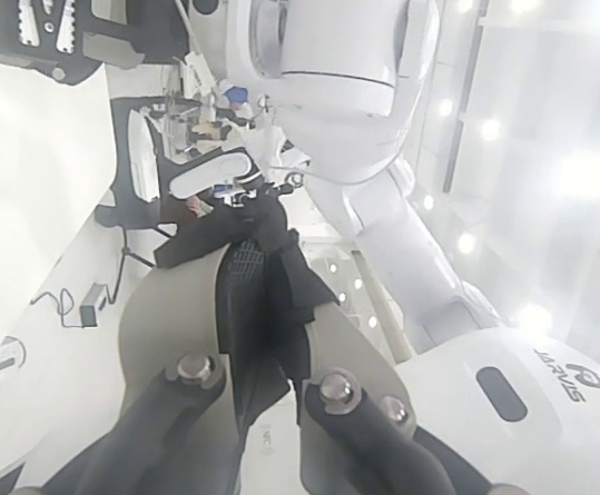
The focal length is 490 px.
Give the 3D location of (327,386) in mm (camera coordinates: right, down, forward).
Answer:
(5, 26, 92)

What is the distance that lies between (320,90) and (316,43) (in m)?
0.027

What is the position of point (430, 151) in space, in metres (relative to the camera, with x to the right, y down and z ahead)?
(1.696, -1.255, 6.719)

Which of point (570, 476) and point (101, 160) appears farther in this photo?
point (101, 160)

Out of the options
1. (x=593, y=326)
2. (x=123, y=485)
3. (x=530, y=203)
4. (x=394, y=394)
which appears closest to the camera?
(x=123, y=485)

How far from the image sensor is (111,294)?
114.38 inches

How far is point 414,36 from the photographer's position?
310 mm

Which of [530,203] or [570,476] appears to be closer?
[570,476]

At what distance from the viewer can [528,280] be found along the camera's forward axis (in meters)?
5.700

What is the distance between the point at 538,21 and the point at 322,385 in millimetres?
6325

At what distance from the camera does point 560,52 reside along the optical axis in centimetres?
520.2

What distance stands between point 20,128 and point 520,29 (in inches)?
244.19

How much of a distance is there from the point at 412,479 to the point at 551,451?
40.5 centimetres

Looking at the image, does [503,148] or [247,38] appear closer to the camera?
[247,38]

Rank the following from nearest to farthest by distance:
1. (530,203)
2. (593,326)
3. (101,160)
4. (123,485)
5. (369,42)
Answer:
(123,485) → (369,42) → (101,160) → (593,326) → (530,203)

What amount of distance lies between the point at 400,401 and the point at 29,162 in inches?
21.90

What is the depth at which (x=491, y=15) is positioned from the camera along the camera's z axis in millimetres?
5965

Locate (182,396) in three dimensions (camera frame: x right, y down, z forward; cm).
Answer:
(-2.2, 2.7, 8.8)

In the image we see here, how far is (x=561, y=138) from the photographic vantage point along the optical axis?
17.183 ft

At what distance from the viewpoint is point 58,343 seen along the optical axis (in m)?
2.217

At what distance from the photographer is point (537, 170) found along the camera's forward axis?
5549 millimetres

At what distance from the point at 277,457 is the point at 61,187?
16.84 inches

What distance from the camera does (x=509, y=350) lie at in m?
0.500
